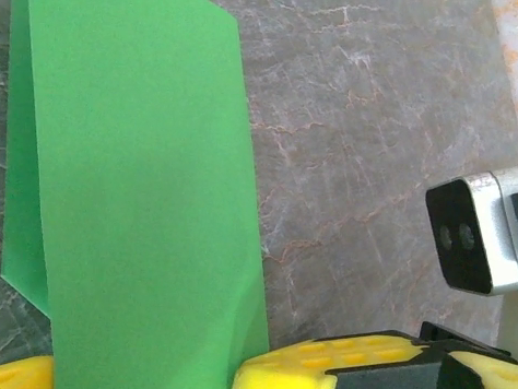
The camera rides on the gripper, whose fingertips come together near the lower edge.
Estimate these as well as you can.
From the end effector fingertips to the green sheet seen at (144, 177) it is 6.9 centimeters.
